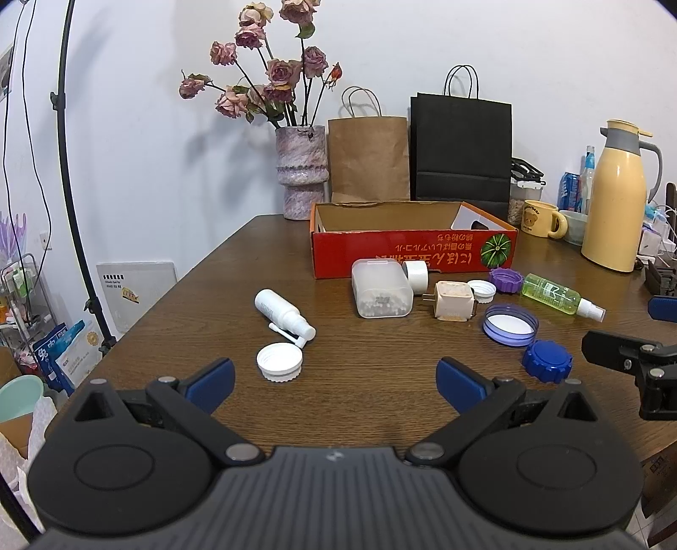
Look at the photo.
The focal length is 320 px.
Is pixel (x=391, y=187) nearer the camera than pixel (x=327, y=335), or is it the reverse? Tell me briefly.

Comparing pixel (x=391, y=187) and pixel (x=327, y=335), the smaller distance from the camera belongs to pixel (x=327, y=335).

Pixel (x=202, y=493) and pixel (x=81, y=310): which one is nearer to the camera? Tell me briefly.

Pixel (x=202, y=493) and pixel (x=81, y=310) differ in depth, and the closer of them is pixel (x=202, y=493).

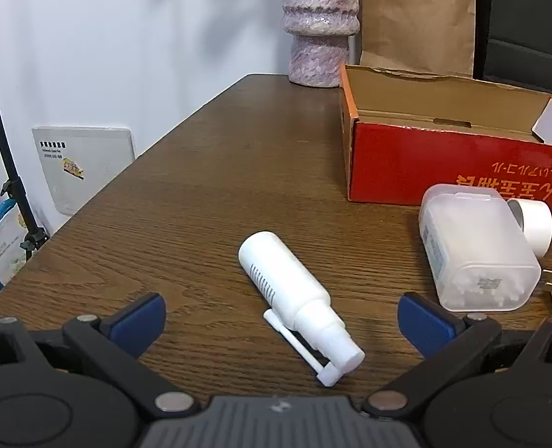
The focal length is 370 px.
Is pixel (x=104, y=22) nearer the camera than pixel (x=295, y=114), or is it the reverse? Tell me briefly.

Comparing pixel (x=104, y=22) and pixel (x=295, y=114), the smaller distance from the camera belongs to pixel (x=295, y=114).

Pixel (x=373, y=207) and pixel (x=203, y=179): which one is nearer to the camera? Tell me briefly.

Pixel (x=373, y=207) and pixel (x=203, y=179) differ in depth, and the closer of them is pixel (x=373, y=207).

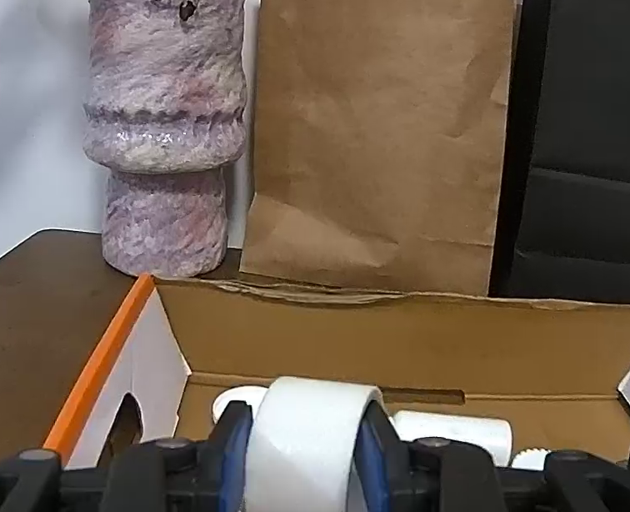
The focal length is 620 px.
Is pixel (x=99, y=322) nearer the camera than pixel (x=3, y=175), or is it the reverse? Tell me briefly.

Comparing pixel (x=99, y=322) and pixel (x=3, y=175), the smaller distance from the camera belongs to pixel (x=99, y=322).

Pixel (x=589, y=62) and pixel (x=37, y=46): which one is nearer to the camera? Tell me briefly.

Pixel (x=589, y=62) and pixel (x=37, y=46) differ in depth, and the closer of them is pixel (x=589, y=62).

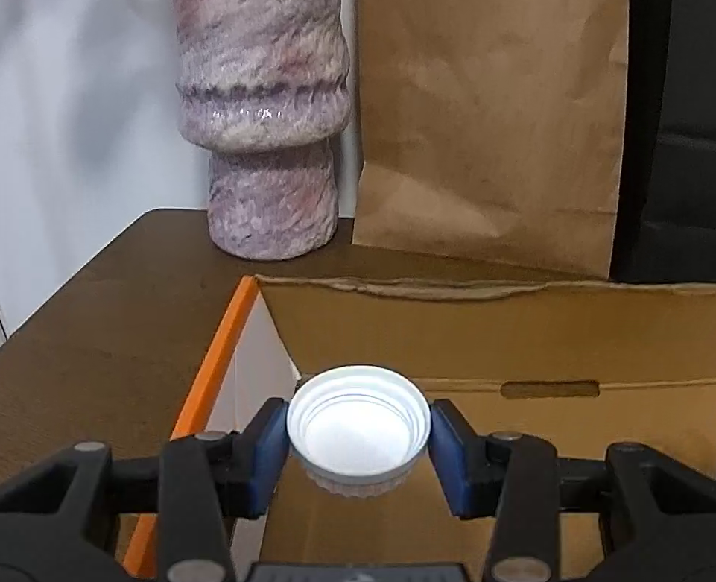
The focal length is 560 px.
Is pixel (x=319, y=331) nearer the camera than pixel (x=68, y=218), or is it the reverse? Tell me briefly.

Comparing pixel (x=319, y=331) and pixel (x=68, y=218), the smaller distance from the camera belongs to pixel (x=319, y=331).

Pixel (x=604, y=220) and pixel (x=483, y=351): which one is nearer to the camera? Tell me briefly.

Pixel (x=604, y=220) and pixel (x=483, y=351) differ in depth, and the closer of them is pixel (x=483, y=351).

